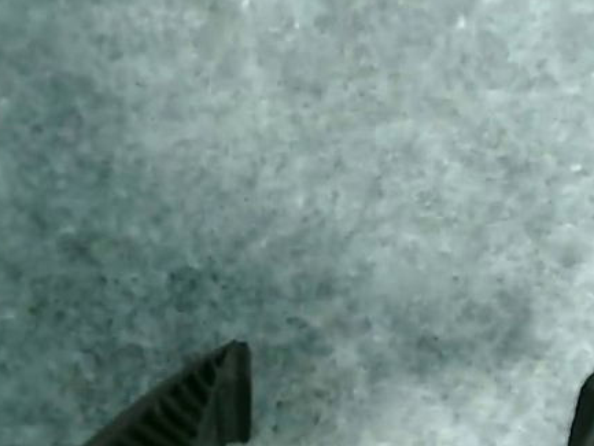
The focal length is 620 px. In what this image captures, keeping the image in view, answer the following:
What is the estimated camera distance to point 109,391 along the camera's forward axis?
0.125 metres

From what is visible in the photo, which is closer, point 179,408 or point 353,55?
point 179,408

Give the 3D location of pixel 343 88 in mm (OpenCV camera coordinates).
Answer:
(10, -30, 138)

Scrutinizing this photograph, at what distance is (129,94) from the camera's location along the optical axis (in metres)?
0.133

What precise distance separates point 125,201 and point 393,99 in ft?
0.205

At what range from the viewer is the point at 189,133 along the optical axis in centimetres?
13.3

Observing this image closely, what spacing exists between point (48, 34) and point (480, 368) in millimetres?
117

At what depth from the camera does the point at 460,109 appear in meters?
0.140

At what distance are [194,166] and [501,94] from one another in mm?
72

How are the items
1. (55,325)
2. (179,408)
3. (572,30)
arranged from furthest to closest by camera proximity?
(572,30) > (55,325) > (179,408)

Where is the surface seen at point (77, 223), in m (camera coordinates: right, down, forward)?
(-0.045, 0.000, 0.128)

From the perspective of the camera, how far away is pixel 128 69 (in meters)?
0.134

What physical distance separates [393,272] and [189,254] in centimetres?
4.3

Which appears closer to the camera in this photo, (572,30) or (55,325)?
(55,325)

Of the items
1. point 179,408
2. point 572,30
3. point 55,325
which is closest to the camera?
point 179,408

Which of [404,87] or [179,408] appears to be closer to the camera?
[179,408]

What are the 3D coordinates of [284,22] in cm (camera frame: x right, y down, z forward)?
(-0.3, -4.5, 13.9)

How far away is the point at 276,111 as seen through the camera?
13.5 cm

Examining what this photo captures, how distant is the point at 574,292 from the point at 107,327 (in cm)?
10.1

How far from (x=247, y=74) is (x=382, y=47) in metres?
0.031

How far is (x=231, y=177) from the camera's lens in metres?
0.132

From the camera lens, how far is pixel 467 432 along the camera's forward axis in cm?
13.0

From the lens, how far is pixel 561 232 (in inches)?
5.43
